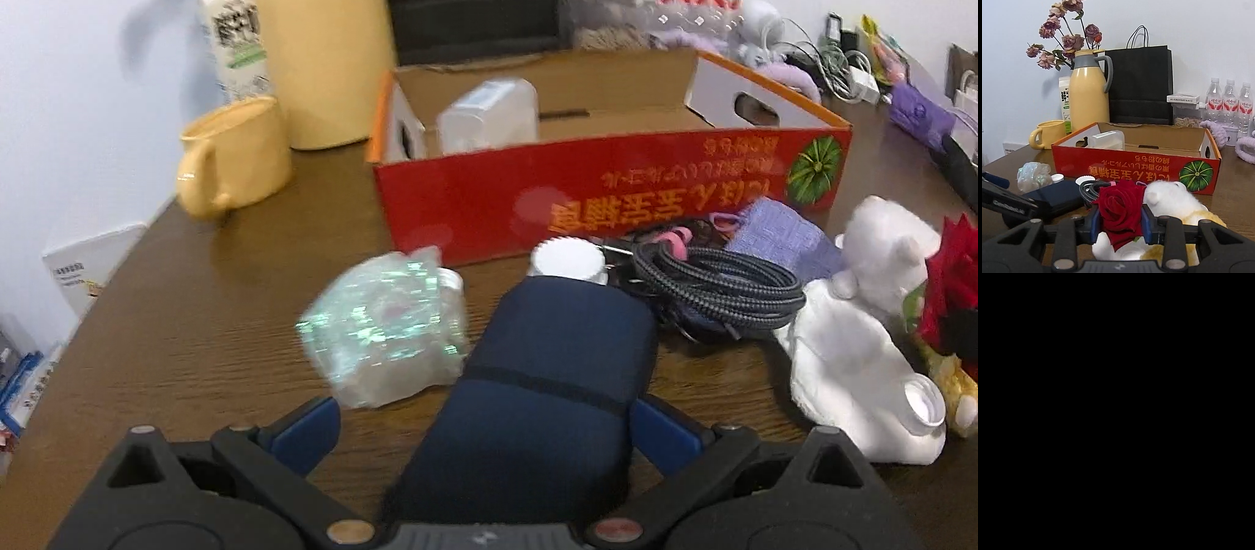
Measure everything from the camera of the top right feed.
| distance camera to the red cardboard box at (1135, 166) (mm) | 329 |
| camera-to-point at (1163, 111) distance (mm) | 652 |
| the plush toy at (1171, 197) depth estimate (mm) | 195 |
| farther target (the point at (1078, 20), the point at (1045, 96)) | point at (1045, 96) |
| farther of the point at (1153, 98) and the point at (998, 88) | point at (998, 88) |
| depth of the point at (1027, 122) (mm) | 1115 |
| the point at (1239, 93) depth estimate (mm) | 615 |
